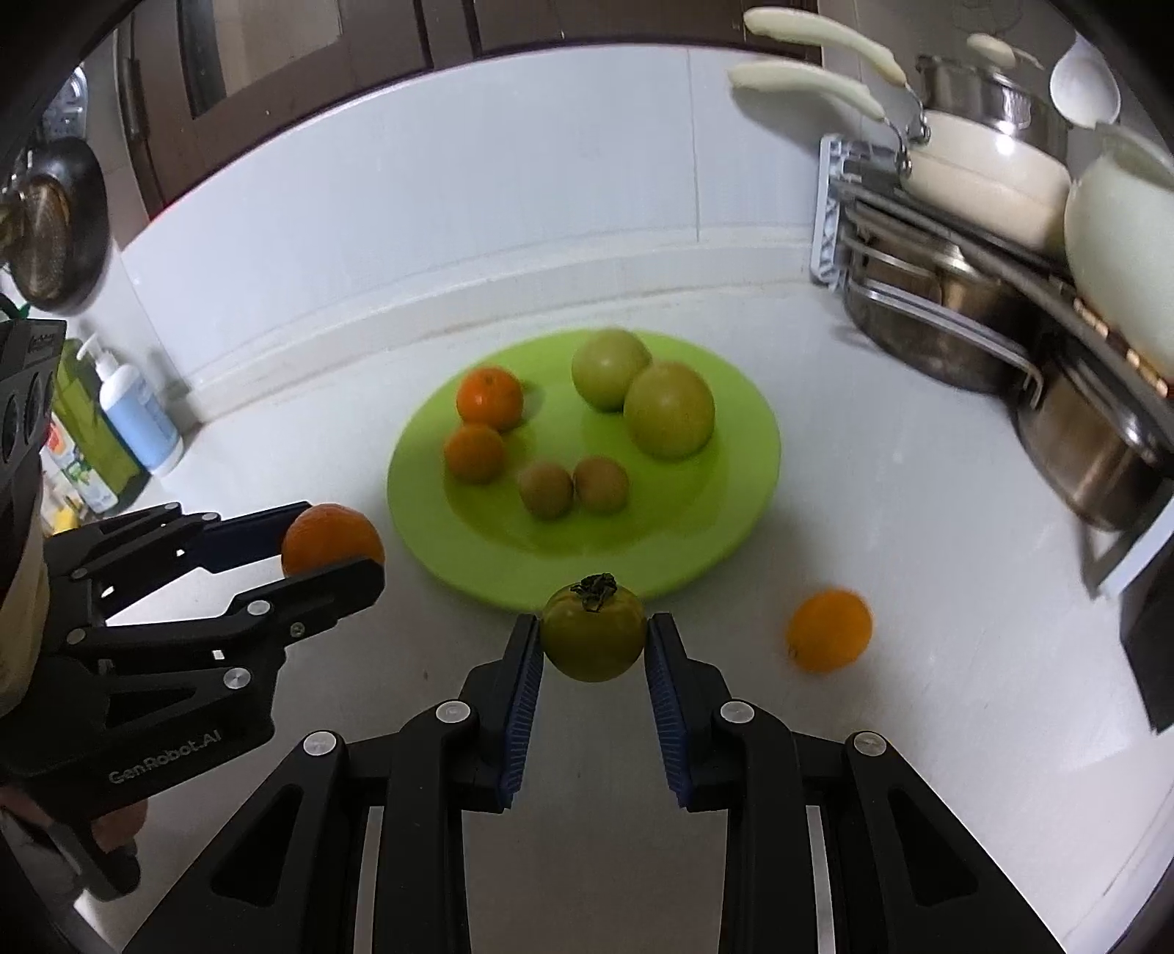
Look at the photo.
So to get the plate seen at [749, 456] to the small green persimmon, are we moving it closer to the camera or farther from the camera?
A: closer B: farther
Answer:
A
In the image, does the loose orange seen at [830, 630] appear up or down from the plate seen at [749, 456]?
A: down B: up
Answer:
A
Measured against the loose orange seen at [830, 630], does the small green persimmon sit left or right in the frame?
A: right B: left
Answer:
B
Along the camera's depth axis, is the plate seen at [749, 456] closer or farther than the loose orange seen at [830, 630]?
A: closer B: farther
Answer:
B
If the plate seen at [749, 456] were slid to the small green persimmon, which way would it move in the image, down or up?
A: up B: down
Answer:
B
